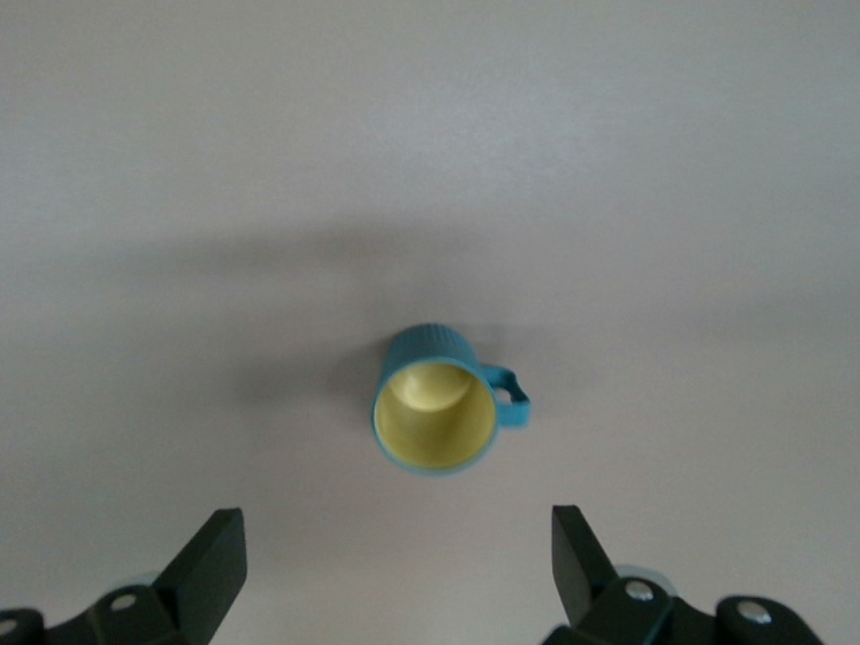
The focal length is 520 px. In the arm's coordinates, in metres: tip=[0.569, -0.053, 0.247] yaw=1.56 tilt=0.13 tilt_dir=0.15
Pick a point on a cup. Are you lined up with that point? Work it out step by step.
Cup: at (437, 417)
Going straight down, the gripper lands at: (408, 343)
Error right in the image ≈ 0.021 m
Error up in the image ≈ -0.076 m
Image right, in the arm's axes = (cos(yaw), sin(yaw)) = (cos(1.56), sin(1.56)) = (0.011, 1.000)
Image up, in the arm's axes = (-sin(yaw), cos(yaw)) = (-1.000, 0.011)
Move = error right × image right + error up × image up = 0.021 × (0.011, 1.000) + (-0.076) × (-1.000, 0.011) = (0.076, 0.020) m
Goal = tip + move = (0.569, -0.053) + (0.076, 0.020) = (0.645, -0.033) m
Distance to move = √(0.076² + 0.020²) = 0.079 m
Lined up (within 0.02 m)? 0.079 ≥ 0.02, so no
